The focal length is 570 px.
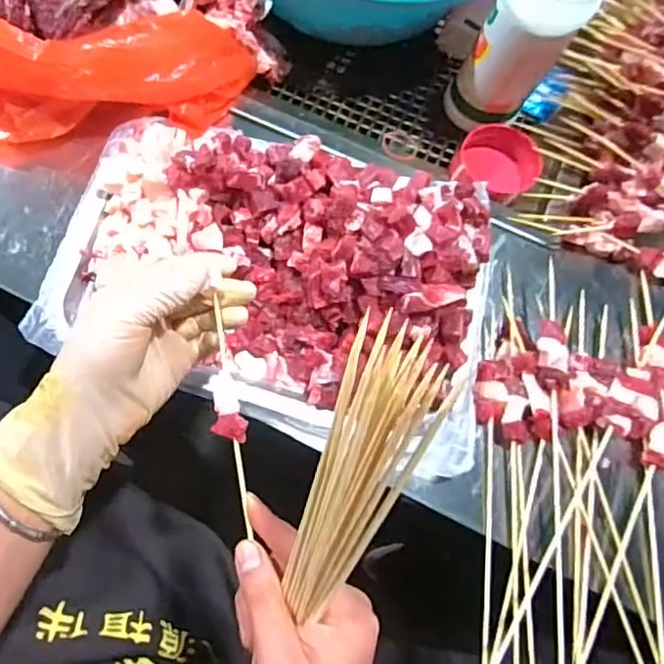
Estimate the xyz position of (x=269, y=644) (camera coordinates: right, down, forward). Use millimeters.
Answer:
(-33, 149, 281)

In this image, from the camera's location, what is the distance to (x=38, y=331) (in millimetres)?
365

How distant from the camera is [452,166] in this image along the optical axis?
51.2 cm

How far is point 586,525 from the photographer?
1.419 feet

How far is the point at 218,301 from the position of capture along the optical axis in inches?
12.31

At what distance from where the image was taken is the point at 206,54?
425 millimetres

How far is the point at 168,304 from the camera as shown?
0.297 meters

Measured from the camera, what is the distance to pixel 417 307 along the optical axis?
1.299 feet

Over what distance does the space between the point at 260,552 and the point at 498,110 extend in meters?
0.405

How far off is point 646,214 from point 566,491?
22.2 cm

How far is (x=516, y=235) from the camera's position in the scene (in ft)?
1.625

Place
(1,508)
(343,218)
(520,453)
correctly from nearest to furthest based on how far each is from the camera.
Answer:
(1,508)
(343,218)
(520,453)

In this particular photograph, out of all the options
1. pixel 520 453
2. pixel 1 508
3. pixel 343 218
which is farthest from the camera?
pixel 520 453

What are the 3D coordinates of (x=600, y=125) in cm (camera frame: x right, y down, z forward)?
(20.7, -16.8, 49.7)

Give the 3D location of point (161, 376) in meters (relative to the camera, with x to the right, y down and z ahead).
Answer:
(-0.101, 0.025, 0.320)

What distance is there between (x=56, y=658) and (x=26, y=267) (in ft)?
0.931

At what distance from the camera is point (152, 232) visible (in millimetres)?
404

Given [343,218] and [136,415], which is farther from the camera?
[343,218]

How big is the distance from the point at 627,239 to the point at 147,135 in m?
0.380

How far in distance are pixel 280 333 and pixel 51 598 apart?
0.263 metres

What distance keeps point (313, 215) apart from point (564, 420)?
22.8 cm

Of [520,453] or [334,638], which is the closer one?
[334,638]

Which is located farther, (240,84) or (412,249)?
(240,84)
